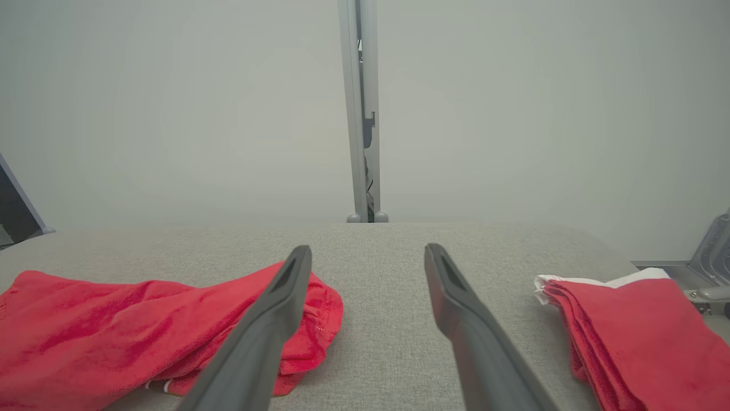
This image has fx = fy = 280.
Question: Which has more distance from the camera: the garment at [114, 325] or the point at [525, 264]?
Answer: The point at [525, 264], it's more distant.

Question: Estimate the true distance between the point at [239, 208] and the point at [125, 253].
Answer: Best guess: 389 millimeters.

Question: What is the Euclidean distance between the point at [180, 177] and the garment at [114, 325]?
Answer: Around 662 millimeters, point to point.

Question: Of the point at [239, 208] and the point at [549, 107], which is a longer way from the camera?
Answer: It's the point at [239, 208].

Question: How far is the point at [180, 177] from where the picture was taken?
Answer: I'd say 761 millimeters.

